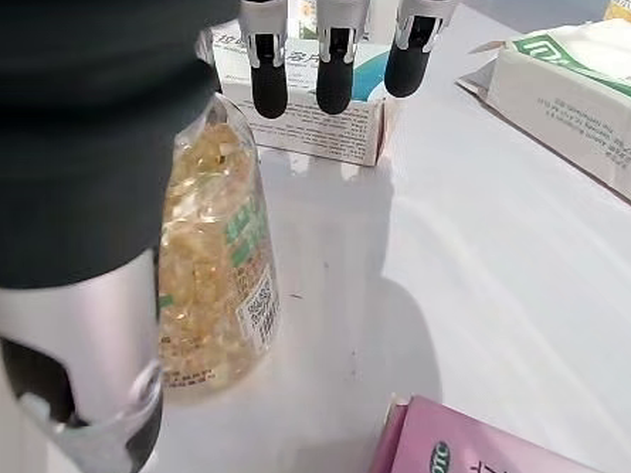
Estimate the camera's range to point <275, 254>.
0.166 metres

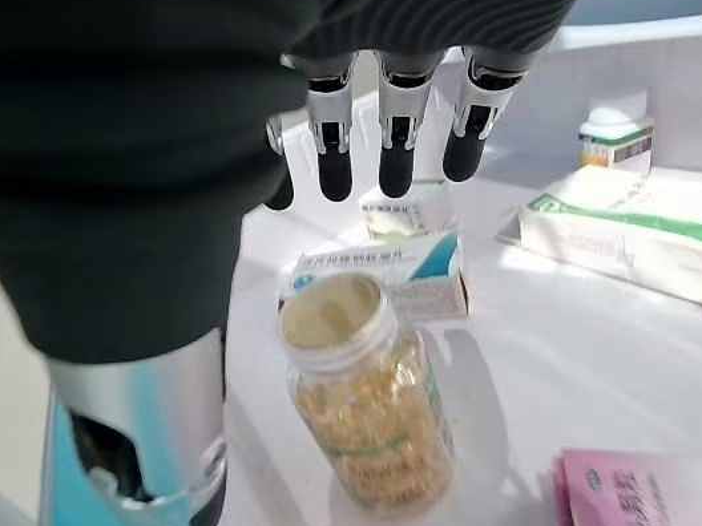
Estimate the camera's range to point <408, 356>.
0.144 metres

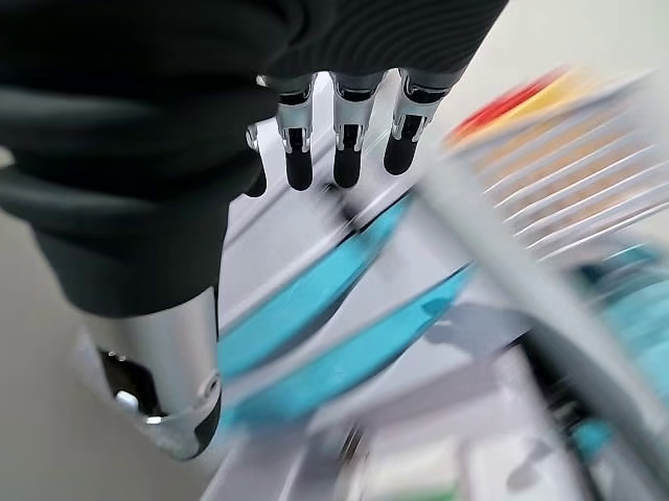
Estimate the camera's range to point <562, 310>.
0.267 metres

